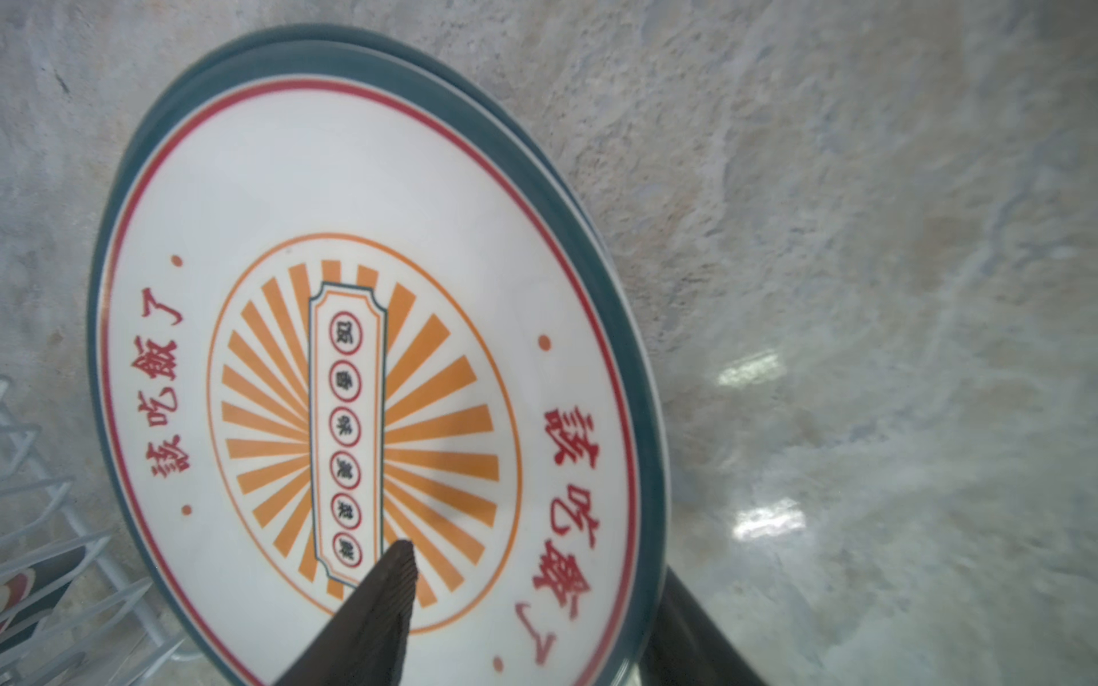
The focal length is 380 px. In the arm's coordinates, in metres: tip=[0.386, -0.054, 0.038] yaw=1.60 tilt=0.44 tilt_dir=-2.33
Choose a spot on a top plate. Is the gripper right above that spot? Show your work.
Top plate: at (372, 373)
Going straight down, the gripper lands at: (515, 562)
Gap right in the image: about -0.044 m
Gap up in the image: about 0.040 m
Image right, in the arm's axes = (cos(yaw), sin(yaw)) = (cos(1.60), sin(1.60)) = (-0.029, 1.000)
Image up, in the arm's axes = (-sin(yaw), cos(yaw)) = (-1.000, -0.029)
Move = gap right * image right + gap up * image up = -0.044 * (-0.029, 1.000) + 0.040 * (-1.000, -0.029) = (-0.039, -0.045) m
Goal = tip + move = (0.386, -0.054) + (-0.039, -0.045) = (0.347, -0.099) m
Length of the move = sqrt((-0.039)^2 + (-0.045)^2) = 0.060 m
Lined up (within 0.02 m)? 0.060 >= 0.02, so no
